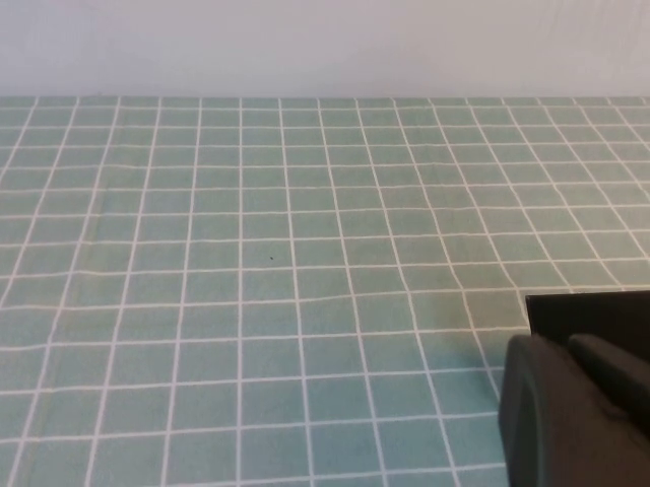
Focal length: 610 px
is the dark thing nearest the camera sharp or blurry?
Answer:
a bit blurry
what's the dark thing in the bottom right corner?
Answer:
probably part of the gripper
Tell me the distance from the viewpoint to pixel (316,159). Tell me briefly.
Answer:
Around 65.3 cm.
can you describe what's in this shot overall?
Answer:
a pale green surface covered in a grid of white lines fills most of the view, with a plain pale band along the top. something dark pokes in at the bottom right, and the surface looks otherwise clear apart from a tiny dark speck.
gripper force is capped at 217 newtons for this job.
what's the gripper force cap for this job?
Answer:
the gripper force is capped at 217 newtons.
